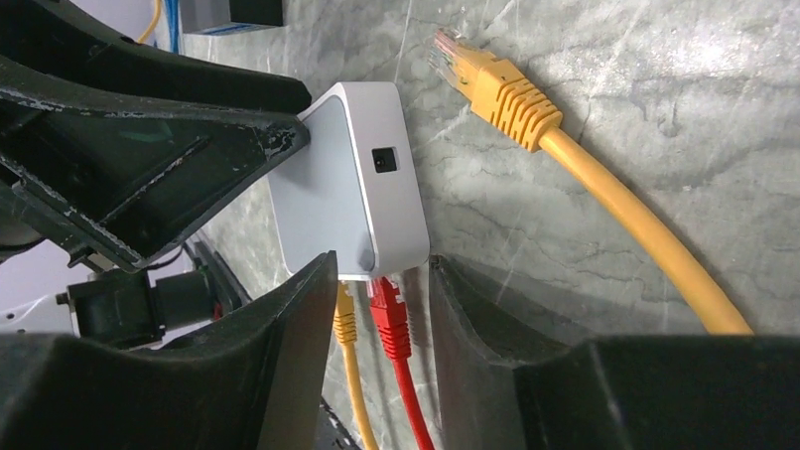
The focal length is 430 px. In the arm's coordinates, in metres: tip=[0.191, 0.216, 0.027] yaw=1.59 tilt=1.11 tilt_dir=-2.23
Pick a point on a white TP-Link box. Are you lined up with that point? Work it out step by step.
White TP-Link box: pixel (344, 188)
Spot straight below the gripper: (381, 264)
Offset right in the image ≈ -0.017 m
Offset up in the image ≈ 0.024 m
Image right, in the arm's axes = (cos(yaw), sin(yaw)) = (cos(1.59), sin(1.59)) = (-0.019, 1.000)
Image up, in the arm's axes = (-sin(yaw), cos(yaw)) = (-1.000, -0.019)
Move = offset right × image right + offset up × image up = -0.017 × (-0.019, 1.000) + 0.024 × (-1.000, -0.019) = (-0.024, -0.017) m
New position = tip + move = (0.191, 0.216) + (-0.024, -0.017) = (0.167, 0.199) m
Length of the move = √((-0.024)² + (-0.017)²) = 0.029 m
Lined up (within 0.02 m)? 0.029 ≥ 0.02, so no
